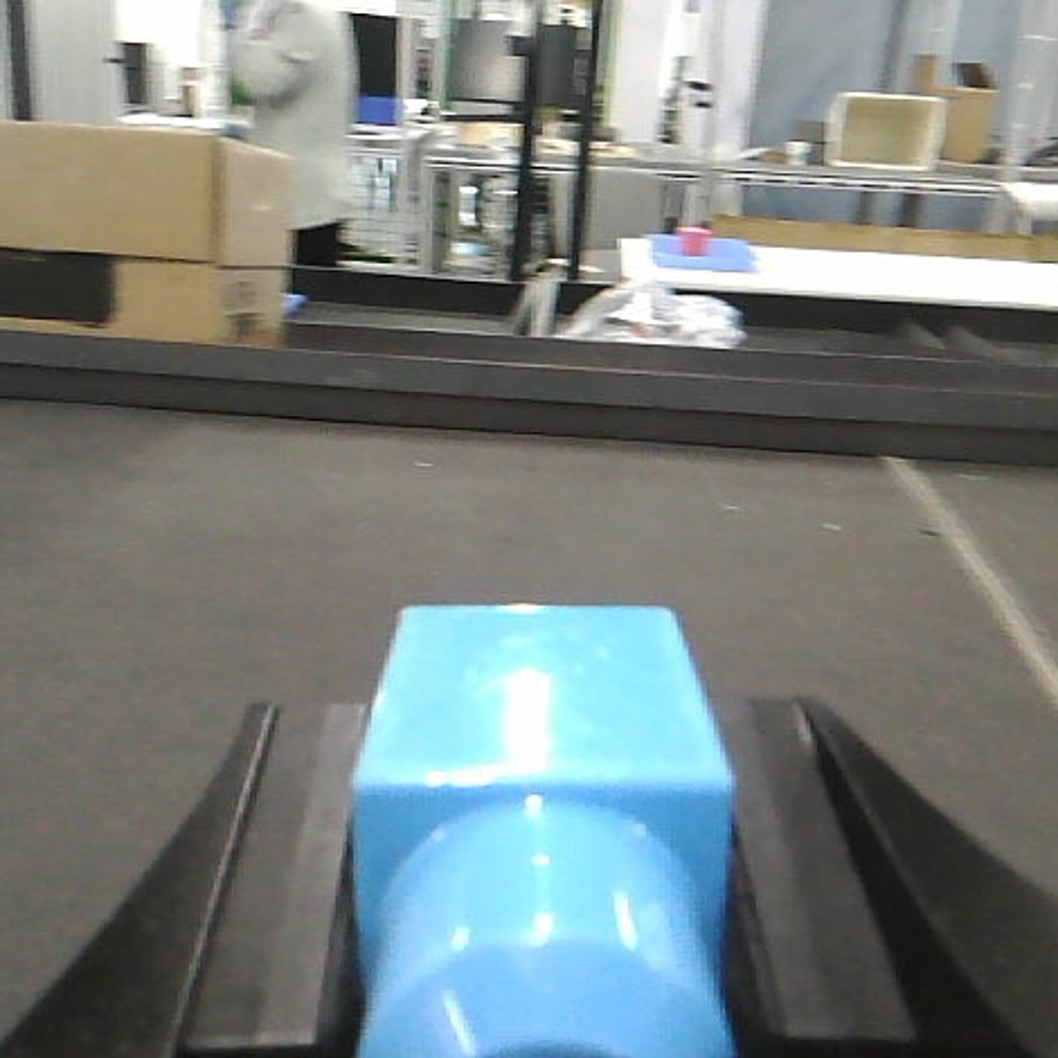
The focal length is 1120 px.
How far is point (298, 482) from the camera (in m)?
1.021
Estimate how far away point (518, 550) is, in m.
0.904
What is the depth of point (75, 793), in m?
0.594
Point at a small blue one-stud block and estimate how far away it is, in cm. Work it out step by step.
Pixel: (543, 804)
Edges: (354, 831), (730, 831)
Size in the image = 730 − 354 = 376 px
True size ≈ 3.0 cm
Depth = focal length × true size ÷ size in the image = 1120 × 3.0 ÷ 376 = 8.9 cm
